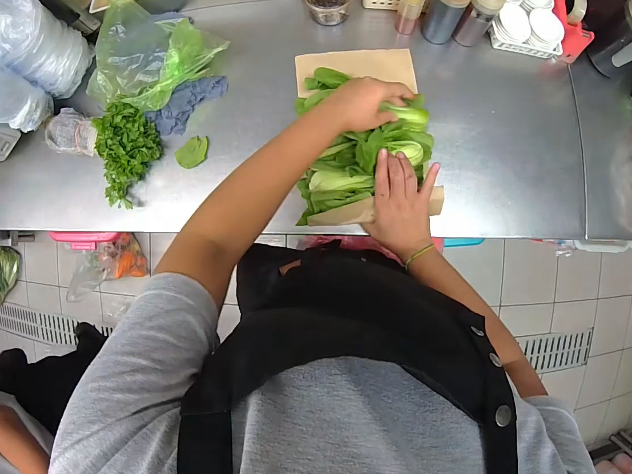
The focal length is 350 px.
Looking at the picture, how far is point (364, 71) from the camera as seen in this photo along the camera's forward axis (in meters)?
0.56

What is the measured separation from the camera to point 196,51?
517 mm

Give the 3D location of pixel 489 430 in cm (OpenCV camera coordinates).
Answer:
(11.5, 12.5, 18.3)

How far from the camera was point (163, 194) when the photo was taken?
59.4 centimetres

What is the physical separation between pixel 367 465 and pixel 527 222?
1.822ft

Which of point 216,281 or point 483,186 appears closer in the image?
point 216,281

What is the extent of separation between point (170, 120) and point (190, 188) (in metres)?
0.13

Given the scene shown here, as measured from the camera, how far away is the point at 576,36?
0.45m

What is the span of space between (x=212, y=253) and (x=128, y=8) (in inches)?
21.61

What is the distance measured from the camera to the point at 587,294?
1.30 m

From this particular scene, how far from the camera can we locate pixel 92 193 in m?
0.60

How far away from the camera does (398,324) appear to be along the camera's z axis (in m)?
0.25

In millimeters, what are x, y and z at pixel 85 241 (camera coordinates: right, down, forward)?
(-666, 12, 860)

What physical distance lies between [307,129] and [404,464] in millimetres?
349

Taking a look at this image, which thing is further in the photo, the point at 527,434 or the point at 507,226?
the point at 507,226

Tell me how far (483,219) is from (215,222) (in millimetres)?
450

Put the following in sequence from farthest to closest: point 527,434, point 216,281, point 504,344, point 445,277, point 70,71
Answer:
point 70,71, point 445,277, point 504,344, point 216,281, point 527,434

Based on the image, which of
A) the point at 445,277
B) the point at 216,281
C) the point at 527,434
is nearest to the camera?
the point at 527,434

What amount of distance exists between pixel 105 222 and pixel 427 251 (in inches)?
23.18

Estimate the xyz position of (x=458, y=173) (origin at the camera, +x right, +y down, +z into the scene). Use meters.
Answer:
(0.245, -0.109, 0.562)

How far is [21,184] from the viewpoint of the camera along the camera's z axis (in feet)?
2.01

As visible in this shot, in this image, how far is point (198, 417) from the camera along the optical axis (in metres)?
0.17

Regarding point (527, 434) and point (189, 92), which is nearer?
point (527, 434)
